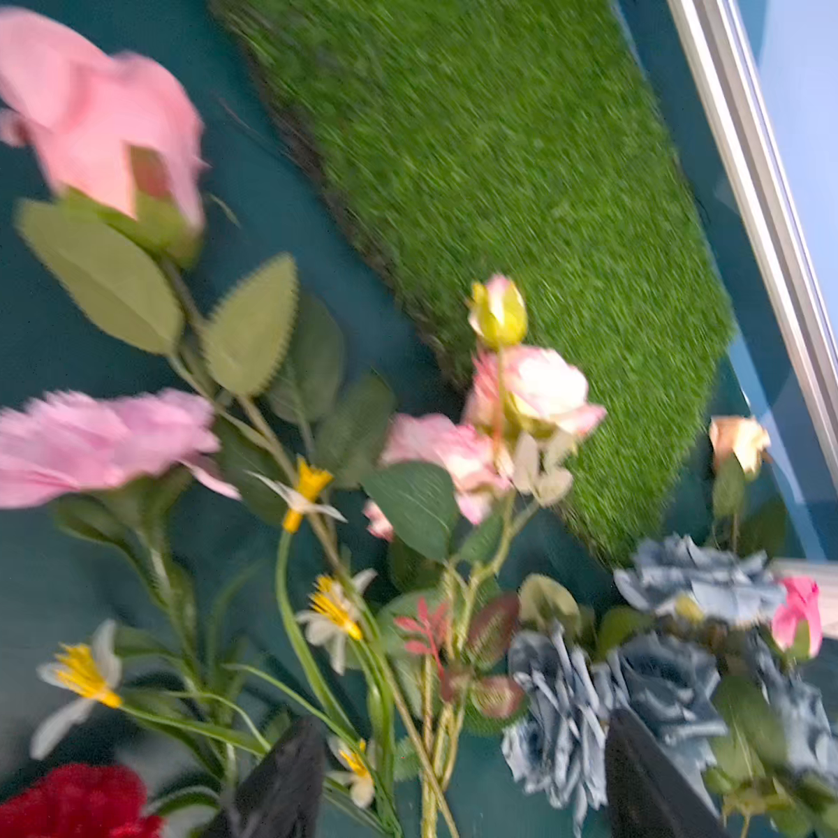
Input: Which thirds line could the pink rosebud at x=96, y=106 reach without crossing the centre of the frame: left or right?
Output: left
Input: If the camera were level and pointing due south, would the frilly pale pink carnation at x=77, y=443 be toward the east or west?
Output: east
